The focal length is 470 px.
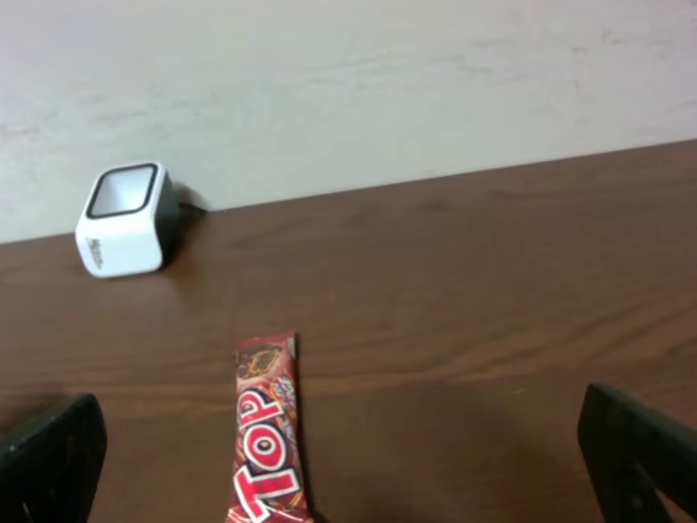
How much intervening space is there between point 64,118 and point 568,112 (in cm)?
59.7

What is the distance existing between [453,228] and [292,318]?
7.61 inches

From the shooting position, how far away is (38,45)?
506mm

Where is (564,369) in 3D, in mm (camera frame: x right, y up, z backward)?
(138, -69, -305)

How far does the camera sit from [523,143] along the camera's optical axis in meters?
0.57

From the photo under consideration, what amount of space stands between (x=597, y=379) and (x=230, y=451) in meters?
0.23

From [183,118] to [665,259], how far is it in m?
0.51

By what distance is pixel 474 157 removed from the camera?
1.913ft

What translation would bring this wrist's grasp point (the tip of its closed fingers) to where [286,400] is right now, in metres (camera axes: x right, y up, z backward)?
(-0.036, -0.052, -0.199)

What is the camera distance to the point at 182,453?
293 mm

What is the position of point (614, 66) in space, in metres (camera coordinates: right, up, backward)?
(0.299, 0.219, -0.532)

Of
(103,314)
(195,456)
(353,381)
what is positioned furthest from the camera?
(103,314)

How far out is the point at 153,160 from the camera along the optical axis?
1.890 feet

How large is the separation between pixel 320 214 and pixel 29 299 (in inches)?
12.82

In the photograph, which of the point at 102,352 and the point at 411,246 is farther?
the point at 411,246

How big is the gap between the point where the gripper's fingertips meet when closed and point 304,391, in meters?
0.24

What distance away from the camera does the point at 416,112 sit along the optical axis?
1.814ft

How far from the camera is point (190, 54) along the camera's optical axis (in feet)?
1.69

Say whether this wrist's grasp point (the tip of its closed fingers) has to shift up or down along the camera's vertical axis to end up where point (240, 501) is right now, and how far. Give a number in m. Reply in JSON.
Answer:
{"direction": "down", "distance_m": 0.087}

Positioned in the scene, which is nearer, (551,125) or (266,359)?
(266,359)

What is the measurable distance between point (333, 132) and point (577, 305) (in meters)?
0.34

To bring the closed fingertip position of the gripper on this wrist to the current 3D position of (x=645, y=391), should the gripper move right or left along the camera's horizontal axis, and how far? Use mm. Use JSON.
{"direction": "right", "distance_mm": 178}

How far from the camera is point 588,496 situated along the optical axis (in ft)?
0.77

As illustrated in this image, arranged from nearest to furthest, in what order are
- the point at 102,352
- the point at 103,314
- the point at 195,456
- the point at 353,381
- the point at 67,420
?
the point at 67,420, the point at 195,456, the point at 353,381, the point at 102,352, the point at 103,314

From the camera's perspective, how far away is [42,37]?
50.2cm

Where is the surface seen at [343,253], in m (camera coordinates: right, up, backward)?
(-0.005, 0.008, -0.471)

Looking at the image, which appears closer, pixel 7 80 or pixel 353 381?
pixel 353 381
